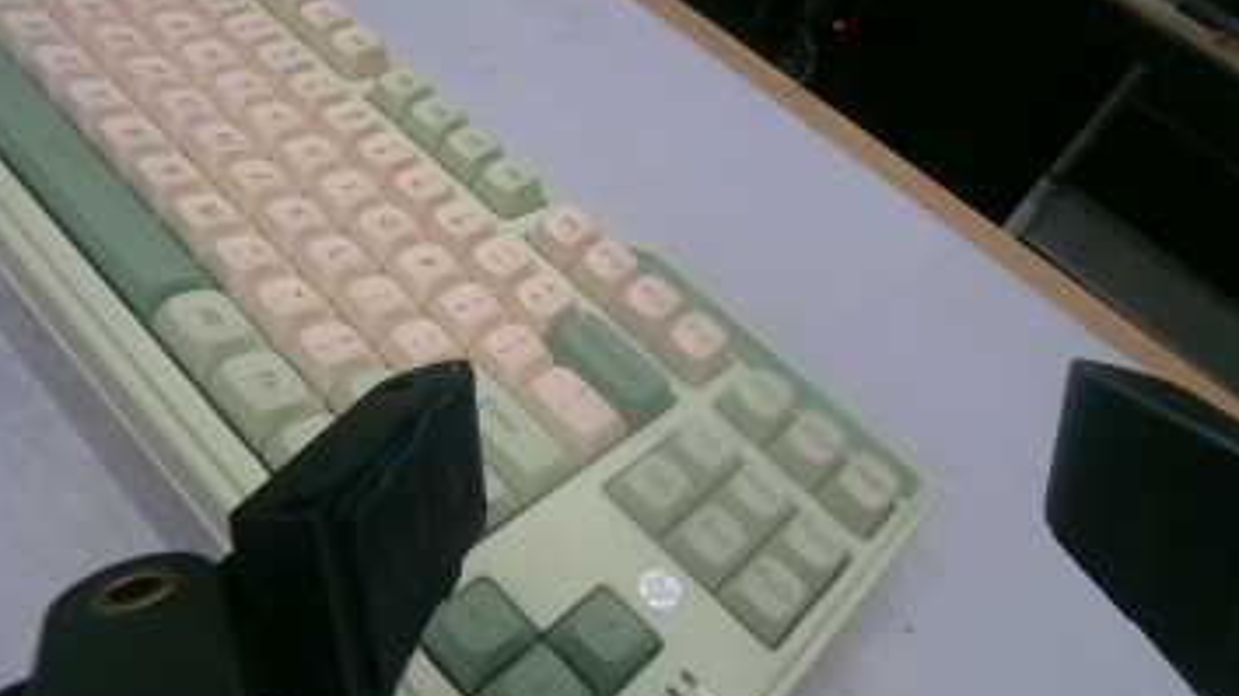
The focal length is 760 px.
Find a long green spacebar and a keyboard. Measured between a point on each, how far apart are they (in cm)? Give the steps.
Long green spacebar: at (103, 215), depth ≈ 19.0 cm
Keyboard: at (271, 232), depth ≈ 20.8 cm
Difference across the image ≈ 3.2 cm
Depth difference = 20.8 − 19.0 = 1.8 cm
Straight-line distance = √(difference across the image² + depth difference²) = √(3.2² + 1.8²) = 3.7 cm
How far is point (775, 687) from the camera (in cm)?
17.4
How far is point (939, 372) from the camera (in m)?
0.335
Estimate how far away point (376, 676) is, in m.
0.070
